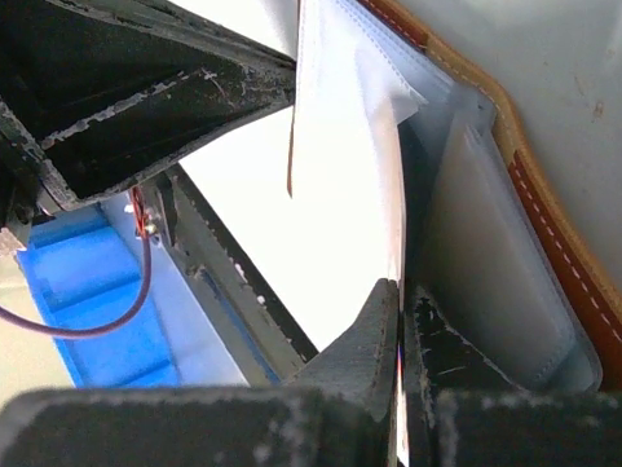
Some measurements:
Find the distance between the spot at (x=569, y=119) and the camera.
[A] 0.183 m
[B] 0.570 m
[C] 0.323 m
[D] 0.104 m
D
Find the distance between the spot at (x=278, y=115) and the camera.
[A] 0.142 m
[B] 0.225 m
B
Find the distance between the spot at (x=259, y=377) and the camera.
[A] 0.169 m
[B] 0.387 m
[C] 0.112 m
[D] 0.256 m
B
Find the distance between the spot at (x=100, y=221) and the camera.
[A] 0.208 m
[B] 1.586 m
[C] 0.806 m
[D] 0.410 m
C
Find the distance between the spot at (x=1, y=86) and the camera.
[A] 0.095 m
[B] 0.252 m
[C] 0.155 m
C
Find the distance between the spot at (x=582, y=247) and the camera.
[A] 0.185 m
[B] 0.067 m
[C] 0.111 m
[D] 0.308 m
C
